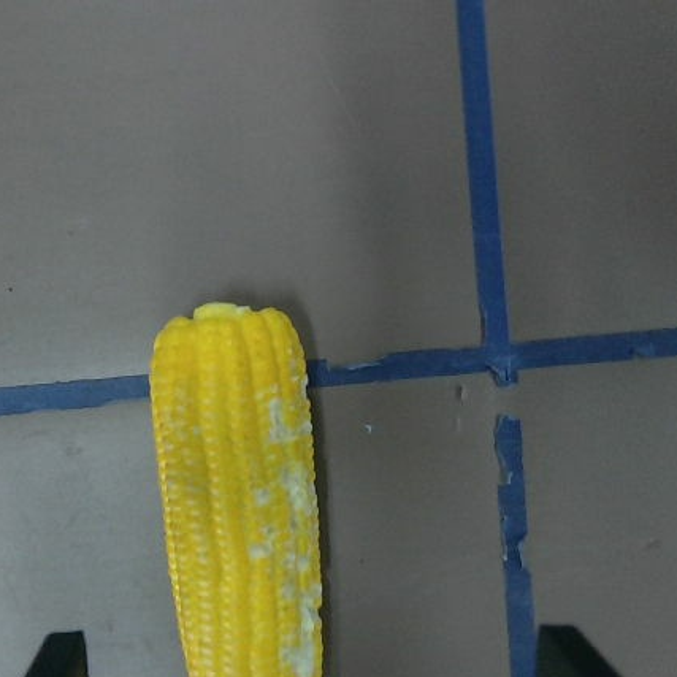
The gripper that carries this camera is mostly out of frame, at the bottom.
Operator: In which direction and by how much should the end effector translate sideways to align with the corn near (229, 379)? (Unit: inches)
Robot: 0.7 in left
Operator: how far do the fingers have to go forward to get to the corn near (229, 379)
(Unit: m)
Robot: About 0.067 m
